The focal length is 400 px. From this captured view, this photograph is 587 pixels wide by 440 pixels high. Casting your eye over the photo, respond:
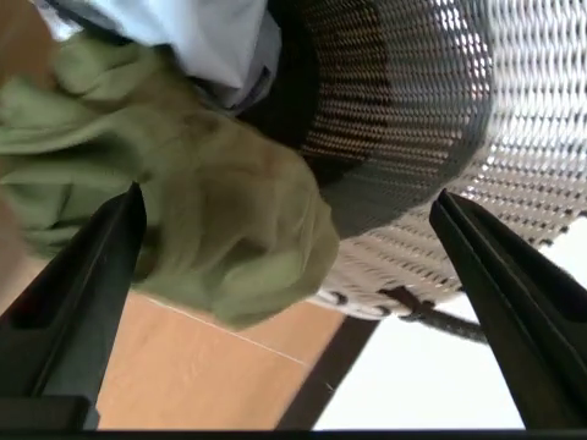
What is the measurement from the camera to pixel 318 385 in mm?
884

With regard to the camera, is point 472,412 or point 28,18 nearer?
point 28,18

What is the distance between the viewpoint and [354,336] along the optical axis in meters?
0.915

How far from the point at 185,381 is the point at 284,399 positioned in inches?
9.84

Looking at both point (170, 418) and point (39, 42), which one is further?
point (170, 418)

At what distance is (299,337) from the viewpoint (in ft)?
2.896

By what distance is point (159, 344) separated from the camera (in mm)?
725

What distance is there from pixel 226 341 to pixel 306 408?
249 mm

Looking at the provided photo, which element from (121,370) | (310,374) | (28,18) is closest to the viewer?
(28,18)

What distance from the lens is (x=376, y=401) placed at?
82.8 cm

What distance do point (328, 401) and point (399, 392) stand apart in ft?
0.516

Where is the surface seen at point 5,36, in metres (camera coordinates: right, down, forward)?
(-0.386, -0.248, 0.503)

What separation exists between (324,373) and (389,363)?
0.475ft

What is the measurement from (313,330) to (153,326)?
14.06 inches

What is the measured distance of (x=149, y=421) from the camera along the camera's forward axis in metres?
0.764

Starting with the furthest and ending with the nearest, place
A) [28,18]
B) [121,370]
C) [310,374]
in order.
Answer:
[310,374], [121,370], [28,18]

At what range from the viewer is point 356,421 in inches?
32.53

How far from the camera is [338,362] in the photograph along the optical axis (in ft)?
2.970

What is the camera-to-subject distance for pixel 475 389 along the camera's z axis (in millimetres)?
739

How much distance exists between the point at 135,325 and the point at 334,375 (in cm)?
44.7

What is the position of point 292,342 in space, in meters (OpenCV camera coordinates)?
(-0.003, 0.268, 0.875)

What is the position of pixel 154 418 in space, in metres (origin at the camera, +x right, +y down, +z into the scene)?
(-0.274, 0.393, 0.767)

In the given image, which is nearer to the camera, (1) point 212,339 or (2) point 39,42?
(2) point 39,42
